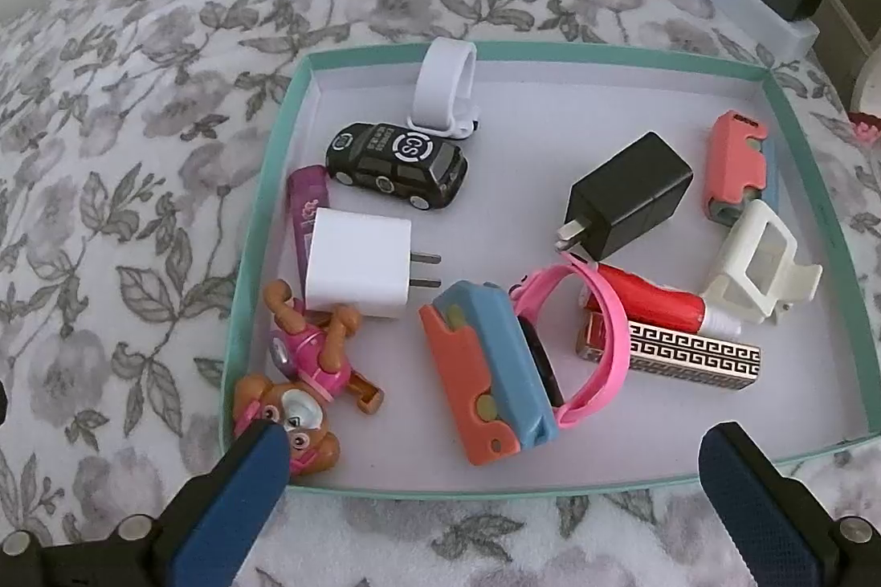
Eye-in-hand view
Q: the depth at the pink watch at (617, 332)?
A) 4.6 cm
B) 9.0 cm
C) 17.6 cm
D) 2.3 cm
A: C)
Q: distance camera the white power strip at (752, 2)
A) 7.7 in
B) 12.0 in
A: B)
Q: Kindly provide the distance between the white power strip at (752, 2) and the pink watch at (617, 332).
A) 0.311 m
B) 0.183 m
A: A)
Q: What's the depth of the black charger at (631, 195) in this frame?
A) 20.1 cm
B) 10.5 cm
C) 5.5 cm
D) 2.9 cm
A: A)
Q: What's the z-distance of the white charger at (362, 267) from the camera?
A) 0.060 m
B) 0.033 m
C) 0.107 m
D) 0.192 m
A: D)
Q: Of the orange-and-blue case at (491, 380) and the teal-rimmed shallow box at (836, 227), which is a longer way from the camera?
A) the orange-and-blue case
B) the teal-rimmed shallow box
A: B)
